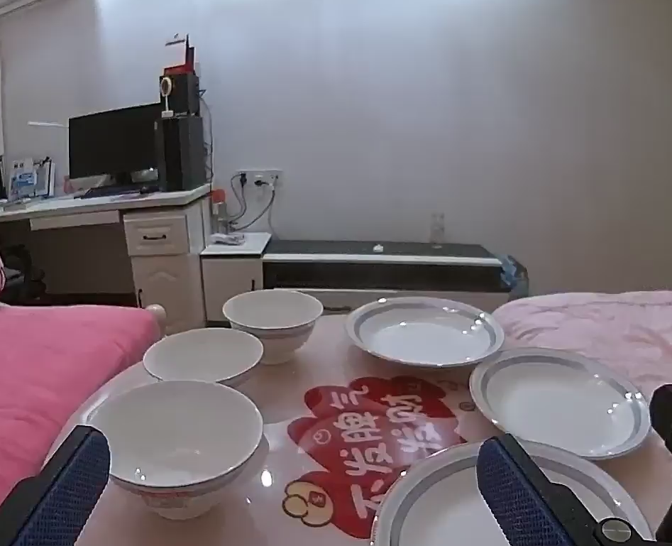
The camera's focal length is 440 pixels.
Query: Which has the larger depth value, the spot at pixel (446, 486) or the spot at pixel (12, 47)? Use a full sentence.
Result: Between the spot at pixel (12, 47) and the spot at pixel (446, 486), the one that lies farther from the camera is the spot at pixel (12, 47).
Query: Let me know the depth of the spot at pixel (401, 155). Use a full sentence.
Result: From the viewpoint of this photo, the spot at pixel (401, 155) is 6.6 ft away.
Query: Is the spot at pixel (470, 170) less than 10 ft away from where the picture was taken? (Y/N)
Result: Y.
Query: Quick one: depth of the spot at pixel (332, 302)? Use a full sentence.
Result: The spot at pixel (332, 302) sits 6.1 ft from the camera.
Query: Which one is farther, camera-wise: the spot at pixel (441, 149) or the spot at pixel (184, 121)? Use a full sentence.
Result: Comparing the spot at pixel (441, 149) with the spot at pixel (184, 121), the object at greater depth is the spot at pixel (441, 149).
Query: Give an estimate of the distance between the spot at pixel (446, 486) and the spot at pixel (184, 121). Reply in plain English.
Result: Straight-line distance, the spot at pixel (446, 486) to the spot at pixel (184, 121): 5.9 ft.
